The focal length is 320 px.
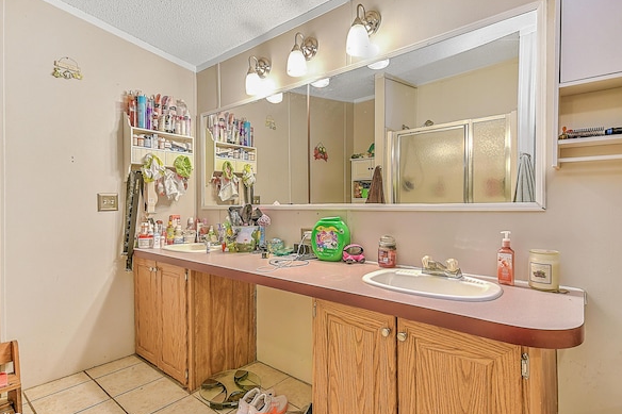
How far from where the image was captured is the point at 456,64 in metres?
1.53

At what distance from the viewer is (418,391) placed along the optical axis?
1.11m

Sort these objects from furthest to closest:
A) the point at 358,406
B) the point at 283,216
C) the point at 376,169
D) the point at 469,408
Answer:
the point at 283,216
the point at 376,169
the point at 358,406
the point at 469,408

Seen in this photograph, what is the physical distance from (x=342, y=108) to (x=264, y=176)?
0.82 metres

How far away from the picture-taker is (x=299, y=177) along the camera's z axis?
2192 mm

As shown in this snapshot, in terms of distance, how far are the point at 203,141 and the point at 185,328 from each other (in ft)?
5.31

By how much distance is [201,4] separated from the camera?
2.08m

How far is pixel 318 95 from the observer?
2086mm

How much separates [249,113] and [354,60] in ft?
3.20

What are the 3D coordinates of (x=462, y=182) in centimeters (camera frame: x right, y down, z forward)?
(70, -11, 151)

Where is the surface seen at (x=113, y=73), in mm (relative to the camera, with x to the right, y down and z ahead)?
(-1491, -1004, 2430)

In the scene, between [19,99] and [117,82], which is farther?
[117,82]

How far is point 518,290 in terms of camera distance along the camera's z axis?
122cm

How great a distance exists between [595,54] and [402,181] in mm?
856

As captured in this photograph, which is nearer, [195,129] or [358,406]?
[358,406]

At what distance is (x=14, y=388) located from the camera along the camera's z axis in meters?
1.76

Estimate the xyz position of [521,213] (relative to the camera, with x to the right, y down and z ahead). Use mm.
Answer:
(873, 27, 1346)

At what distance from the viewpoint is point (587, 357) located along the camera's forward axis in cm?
122

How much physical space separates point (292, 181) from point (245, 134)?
65 cm

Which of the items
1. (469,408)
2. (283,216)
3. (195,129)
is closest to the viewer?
(469,408)

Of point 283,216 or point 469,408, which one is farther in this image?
point 283,216

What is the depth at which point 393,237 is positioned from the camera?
67.3 inches

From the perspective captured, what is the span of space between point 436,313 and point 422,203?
28.9 inches
